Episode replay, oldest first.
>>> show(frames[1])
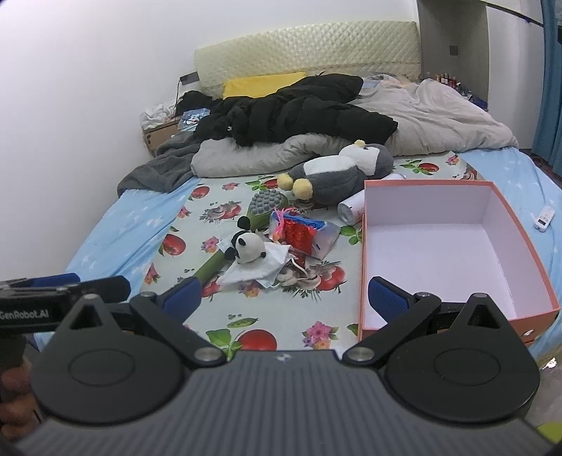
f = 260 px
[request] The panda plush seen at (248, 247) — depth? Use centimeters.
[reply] It's about 49.4 cm away.
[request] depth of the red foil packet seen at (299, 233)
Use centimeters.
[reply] 54.1 cm or so.
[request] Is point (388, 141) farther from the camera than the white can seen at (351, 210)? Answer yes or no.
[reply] yes
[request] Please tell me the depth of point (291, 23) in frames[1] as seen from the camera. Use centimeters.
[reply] That's 164.0 cm.
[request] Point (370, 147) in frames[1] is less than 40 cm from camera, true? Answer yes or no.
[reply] no
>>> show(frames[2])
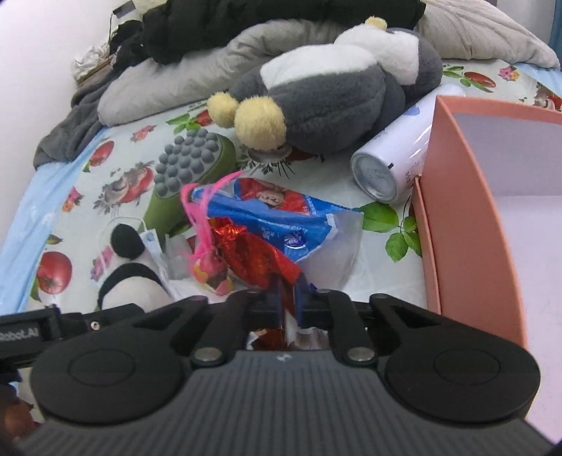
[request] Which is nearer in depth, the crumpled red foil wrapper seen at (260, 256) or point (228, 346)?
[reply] Point (228, 346) sits closer.
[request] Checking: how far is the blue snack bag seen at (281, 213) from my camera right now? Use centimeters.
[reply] Roughly 19.0 cm from the viewpoint.
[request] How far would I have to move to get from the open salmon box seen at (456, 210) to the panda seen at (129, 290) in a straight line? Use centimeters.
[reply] It's about 22.2 cm.
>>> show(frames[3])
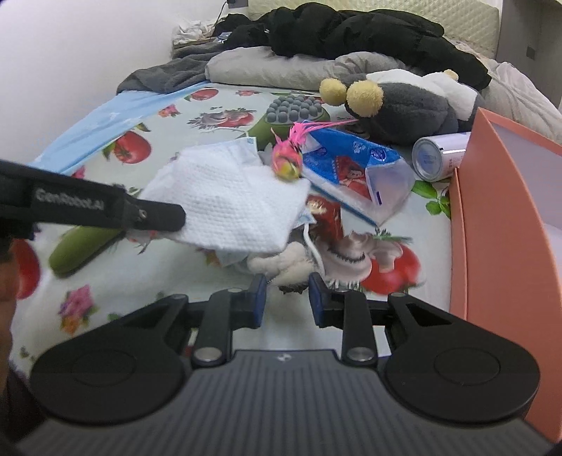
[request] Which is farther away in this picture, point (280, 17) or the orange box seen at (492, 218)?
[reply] The farther one is point (280, 17).
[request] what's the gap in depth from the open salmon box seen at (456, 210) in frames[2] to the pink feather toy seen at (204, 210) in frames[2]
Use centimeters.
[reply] Looks like 6.7 cm.
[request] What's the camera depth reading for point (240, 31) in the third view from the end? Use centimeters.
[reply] That's 169.9 cm.
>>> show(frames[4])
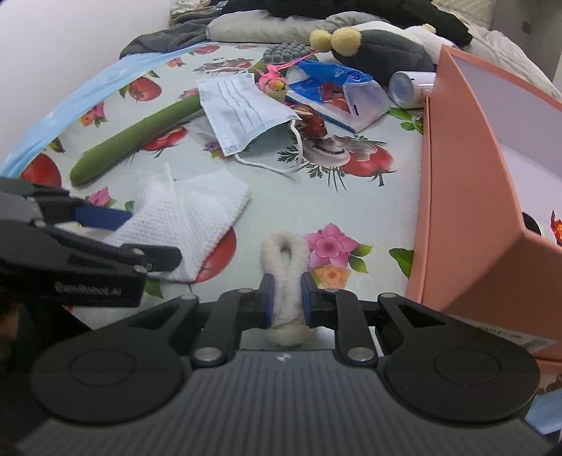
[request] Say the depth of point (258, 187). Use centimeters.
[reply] Depth: 24.3 cm.
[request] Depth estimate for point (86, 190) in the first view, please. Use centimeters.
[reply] Estimated at 129.5 cm.
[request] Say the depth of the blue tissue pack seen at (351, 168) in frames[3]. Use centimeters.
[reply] About 28.7 cm from the camera.
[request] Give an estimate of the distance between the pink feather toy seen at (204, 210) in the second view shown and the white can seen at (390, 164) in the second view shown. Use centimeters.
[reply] Around 16.0 cm, point to point.
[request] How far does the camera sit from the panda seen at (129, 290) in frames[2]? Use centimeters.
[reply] About 15.7 cm.
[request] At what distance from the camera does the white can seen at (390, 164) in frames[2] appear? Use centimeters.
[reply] It's 20.9 cm away.
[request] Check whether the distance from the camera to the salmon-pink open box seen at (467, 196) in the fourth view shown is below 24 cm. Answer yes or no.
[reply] yes
